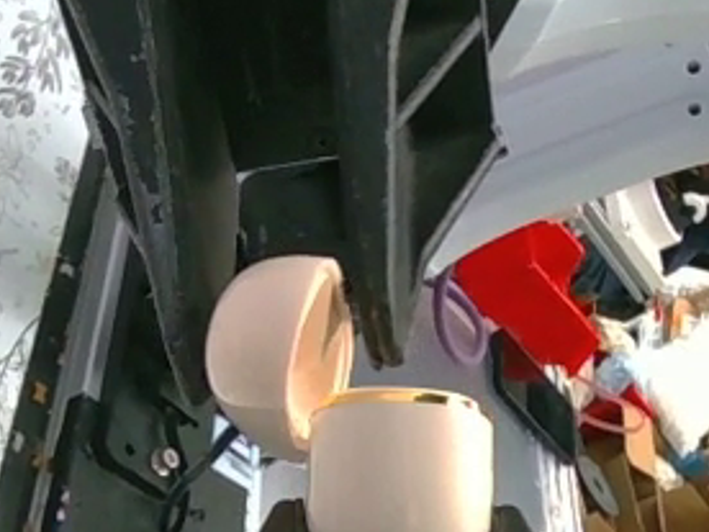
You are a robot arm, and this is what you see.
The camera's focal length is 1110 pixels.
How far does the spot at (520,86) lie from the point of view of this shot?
Looks like 497 mm.
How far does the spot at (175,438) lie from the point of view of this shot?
Looks like 565 mm.
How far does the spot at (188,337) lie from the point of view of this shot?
Looks like 161 mm.
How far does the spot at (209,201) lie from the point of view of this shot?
Looks like 180 mm.
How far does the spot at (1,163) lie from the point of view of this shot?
Looks like 558 mm.
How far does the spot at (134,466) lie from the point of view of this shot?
Looks like 530 mm.
